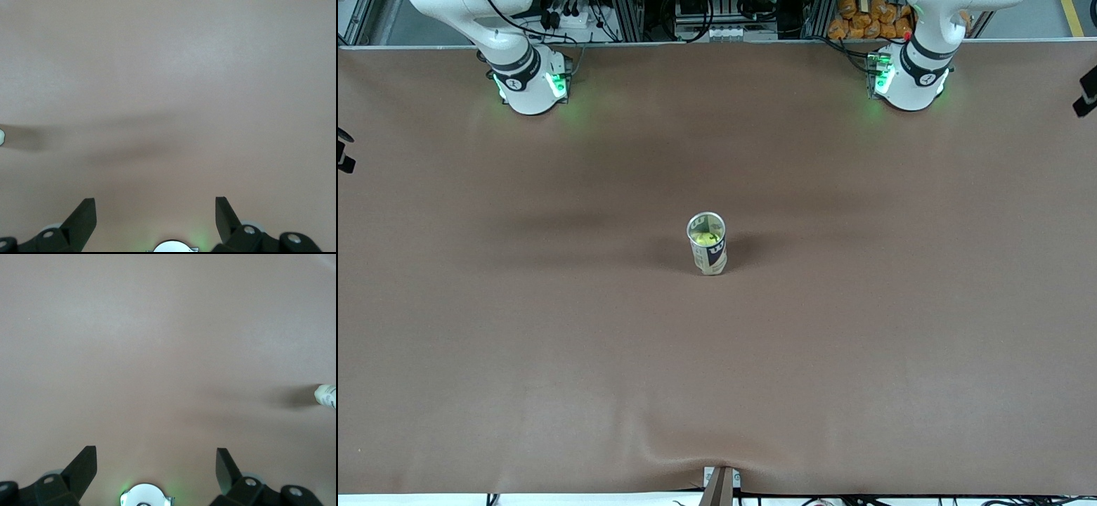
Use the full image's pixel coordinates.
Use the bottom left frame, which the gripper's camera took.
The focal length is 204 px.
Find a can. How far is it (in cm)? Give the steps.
Pixel: (326, 395)
Endpoints: (324, 384), (324, 406)
Span in the image = 406 - 384 = 22 px
Actual span: about 7.2 cm
Distance = focal length * actual span / span in the image = 204 * 7.2 / 22 = 66.8 cm
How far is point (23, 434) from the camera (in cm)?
73.8
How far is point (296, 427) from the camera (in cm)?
72.0
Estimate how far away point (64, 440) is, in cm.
74.0
